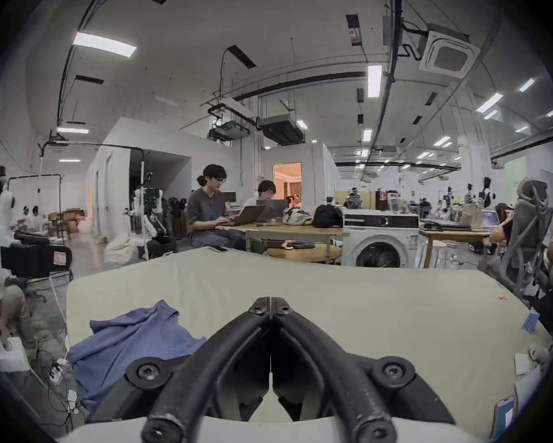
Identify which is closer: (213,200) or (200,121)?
(213,200)

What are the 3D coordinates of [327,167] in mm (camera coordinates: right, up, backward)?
(1926, 2045, -6344)

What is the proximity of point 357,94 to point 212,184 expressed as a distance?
264.17 inches

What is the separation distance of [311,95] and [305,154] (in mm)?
2354

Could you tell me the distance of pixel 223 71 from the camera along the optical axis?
392.2cm

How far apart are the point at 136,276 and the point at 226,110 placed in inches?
229.30

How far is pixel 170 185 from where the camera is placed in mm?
4891

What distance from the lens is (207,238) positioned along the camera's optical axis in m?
1.570

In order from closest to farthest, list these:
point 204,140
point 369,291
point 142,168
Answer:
1. point 369,291
2. point 142,168
3. point 204,140

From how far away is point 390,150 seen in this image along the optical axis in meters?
6.684

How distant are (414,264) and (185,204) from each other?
4.742 m

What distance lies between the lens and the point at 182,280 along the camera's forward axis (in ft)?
2.327

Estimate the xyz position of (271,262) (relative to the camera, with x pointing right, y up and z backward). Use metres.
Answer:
(-0.031, -0.248, -1.068)

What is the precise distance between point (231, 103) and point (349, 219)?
13.044 ft

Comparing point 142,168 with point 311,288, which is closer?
point 311,288

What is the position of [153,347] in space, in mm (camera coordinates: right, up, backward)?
(-306, -317, -298)

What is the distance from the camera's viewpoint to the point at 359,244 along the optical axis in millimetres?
1191

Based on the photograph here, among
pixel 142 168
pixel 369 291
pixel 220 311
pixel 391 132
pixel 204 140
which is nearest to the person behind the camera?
pixel 220 311

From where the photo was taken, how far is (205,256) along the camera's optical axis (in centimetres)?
111.0

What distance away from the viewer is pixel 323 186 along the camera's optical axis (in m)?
6.022

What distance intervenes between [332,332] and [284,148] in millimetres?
6586

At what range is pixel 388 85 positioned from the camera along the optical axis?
2660mm

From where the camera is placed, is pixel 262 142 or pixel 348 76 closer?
pixel 348 76
